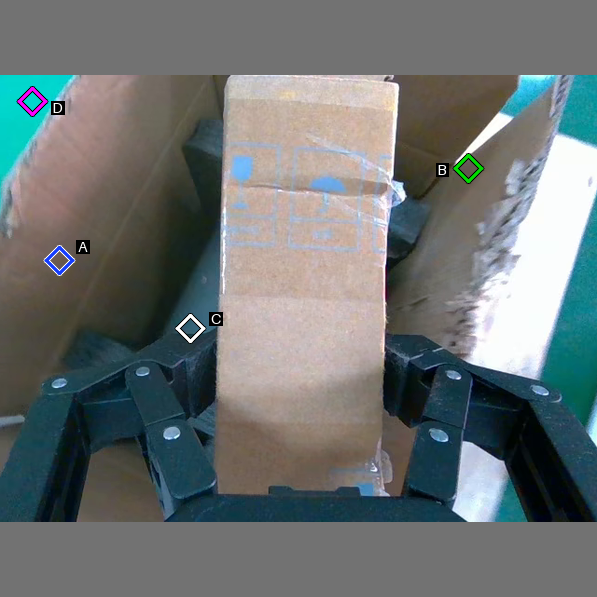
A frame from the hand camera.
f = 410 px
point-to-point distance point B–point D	473 mm
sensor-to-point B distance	351 mm
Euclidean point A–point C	180 mm
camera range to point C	451 mm
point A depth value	292 mm
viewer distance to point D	446 mm
